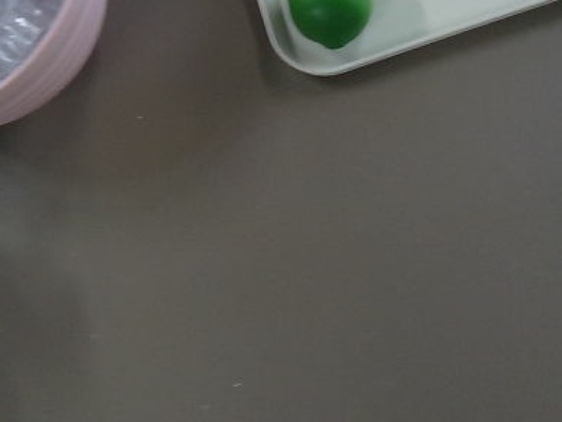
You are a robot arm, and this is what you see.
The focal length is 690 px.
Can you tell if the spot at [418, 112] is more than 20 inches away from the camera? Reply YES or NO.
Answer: NO.
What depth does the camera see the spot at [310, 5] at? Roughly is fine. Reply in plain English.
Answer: 15 inches, roughly.
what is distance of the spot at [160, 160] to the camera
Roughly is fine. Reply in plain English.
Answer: Around 17 inches.
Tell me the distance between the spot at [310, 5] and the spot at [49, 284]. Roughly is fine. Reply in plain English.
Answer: I'd say 9 inches.
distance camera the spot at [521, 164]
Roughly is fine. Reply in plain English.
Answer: Roughly 15 inches.
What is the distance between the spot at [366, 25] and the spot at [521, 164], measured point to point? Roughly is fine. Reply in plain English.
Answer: Approximately 5 inches.
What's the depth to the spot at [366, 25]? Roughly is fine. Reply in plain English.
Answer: Close to 16 inches.
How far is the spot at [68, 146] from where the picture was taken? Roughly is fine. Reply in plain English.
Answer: 17 inches.
